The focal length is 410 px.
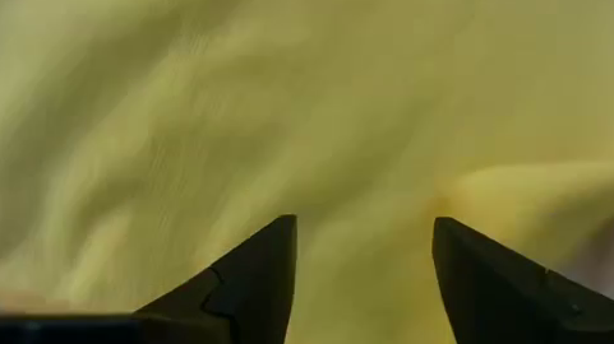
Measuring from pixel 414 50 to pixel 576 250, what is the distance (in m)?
0.10

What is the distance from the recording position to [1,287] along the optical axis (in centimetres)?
12.6

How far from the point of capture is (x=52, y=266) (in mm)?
129

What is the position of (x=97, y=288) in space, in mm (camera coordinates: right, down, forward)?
(-63, 35, 129)

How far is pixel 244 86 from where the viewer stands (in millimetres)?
146

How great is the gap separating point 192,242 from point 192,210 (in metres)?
0.01

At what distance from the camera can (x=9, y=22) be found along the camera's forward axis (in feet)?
0.44

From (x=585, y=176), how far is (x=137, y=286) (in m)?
0.17

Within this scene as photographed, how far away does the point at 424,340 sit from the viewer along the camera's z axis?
0.14 metres

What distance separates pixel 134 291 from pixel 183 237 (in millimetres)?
21

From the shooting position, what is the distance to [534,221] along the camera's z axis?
15.2 centimetres

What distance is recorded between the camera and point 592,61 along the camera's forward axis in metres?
0.17

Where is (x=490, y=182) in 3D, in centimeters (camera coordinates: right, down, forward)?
(7.1, 0.4, 15.5)

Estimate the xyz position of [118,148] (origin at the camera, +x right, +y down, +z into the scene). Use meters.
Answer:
(-0.060, -0.008, 0.135)

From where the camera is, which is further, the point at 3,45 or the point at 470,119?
the point at 470,119

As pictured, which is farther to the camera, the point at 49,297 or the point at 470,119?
the point at 470,119

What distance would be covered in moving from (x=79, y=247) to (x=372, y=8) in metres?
0.13

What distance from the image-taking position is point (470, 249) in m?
0.08

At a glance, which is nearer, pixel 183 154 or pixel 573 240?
pixel 183 154

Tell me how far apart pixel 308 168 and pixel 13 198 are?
90 mm

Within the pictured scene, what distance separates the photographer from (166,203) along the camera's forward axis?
0.14 m
